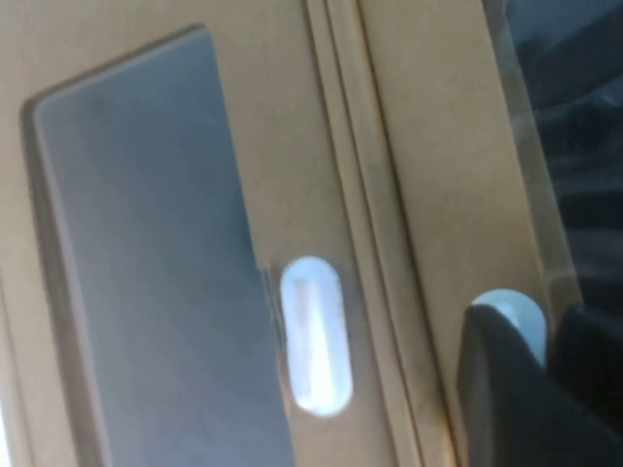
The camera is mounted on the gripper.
Okay, the point at (193,302) versus the point at (551,269): which one's closer to the camera? Tell me briefly.

Going with the point at (551,269).

please estimate depth for the point at (438,142)
Report lengths in centimeters. Tell me briefly.

The depth is 13.2 centimetres.

please estimate depth for the point at (299,449)
Report lengths in centimeters. Tell me briefly.

I'd estimate 14.9 centimetres.

Give the depth of the point at (378,158) relative to the camera. Report lengths in centimeters. Tell me briefly.

It's about 13.8 centimetres away.

Looking at this photo, what's the depth of the point at (334,90) (centimeters)? Tell me briefly.

14.1 centimetres.

Tell me the distance from the camera to the point at (295,236). Report lengths in centimeters. Tell me briefly.

The point at (295,236) sits about 14.7 centimetres away.

